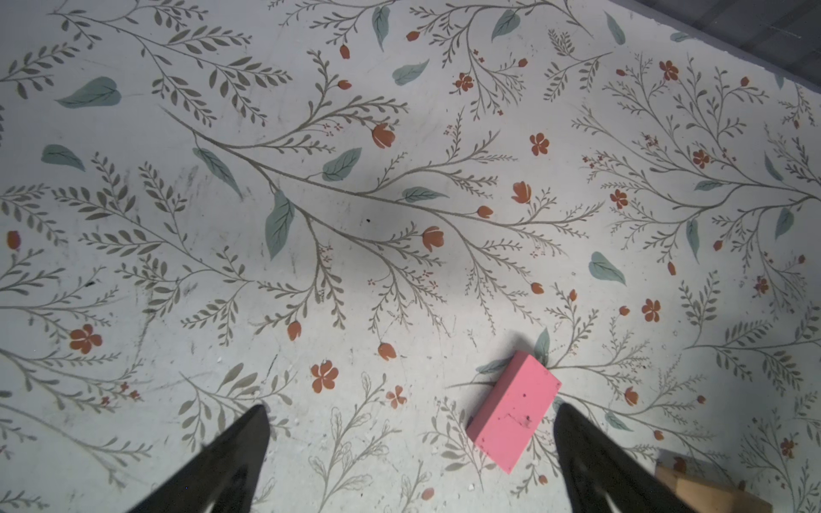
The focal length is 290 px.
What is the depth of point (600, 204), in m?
0.22
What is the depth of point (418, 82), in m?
0.21
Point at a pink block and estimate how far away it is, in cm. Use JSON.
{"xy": [509, 417], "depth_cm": 17.2}
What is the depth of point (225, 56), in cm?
18.9
